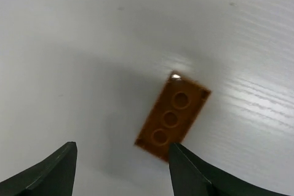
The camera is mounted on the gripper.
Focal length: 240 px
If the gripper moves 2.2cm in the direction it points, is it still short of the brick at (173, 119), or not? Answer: yes
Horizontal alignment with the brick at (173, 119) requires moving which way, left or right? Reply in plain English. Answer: Right, I think.
